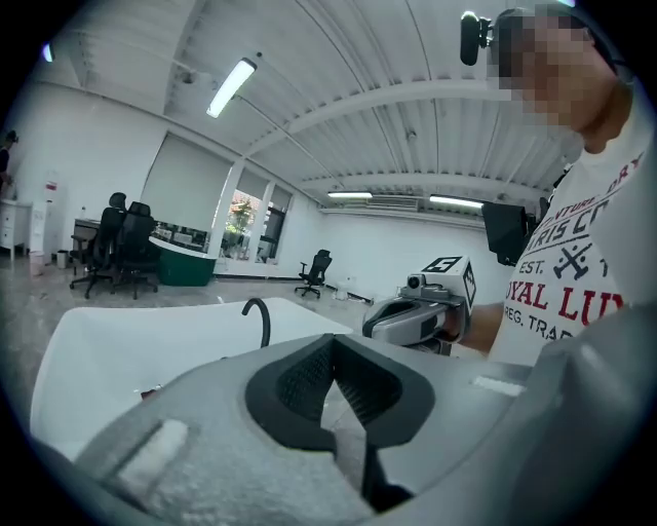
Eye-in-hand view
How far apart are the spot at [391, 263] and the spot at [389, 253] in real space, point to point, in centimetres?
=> 28.2 centimetres
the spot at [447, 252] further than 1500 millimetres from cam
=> yes
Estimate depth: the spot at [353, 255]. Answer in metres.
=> 4.512 metres
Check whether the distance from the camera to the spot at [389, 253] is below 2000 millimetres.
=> no
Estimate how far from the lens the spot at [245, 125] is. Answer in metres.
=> 1.964 metres
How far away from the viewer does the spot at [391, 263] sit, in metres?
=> 3.910 metres
